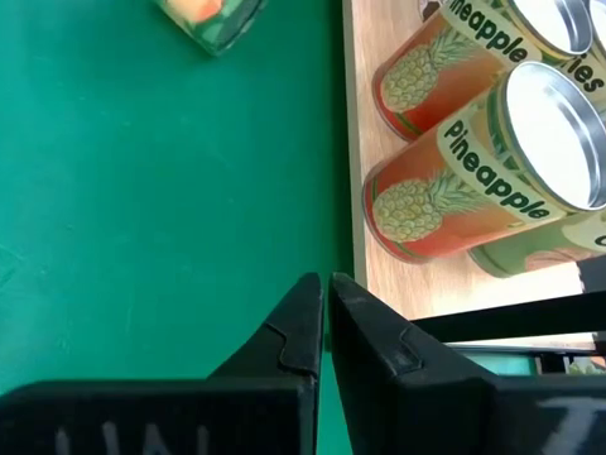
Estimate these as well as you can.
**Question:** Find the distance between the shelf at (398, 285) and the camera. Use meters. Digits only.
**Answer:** 0.223

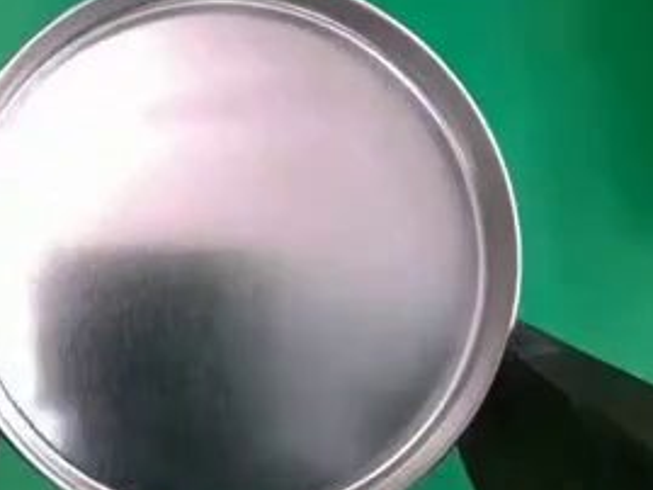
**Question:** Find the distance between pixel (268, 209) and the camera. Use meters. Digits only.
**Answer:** 0.097

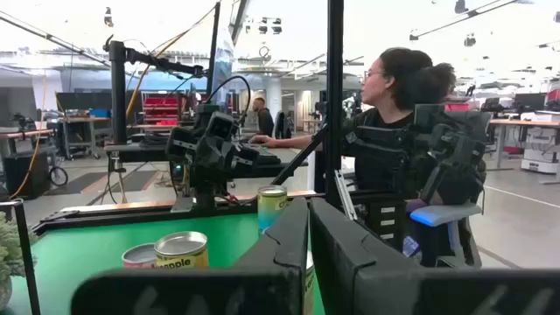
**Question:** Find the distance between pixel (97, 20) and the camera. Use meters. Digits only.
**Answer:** 4.476

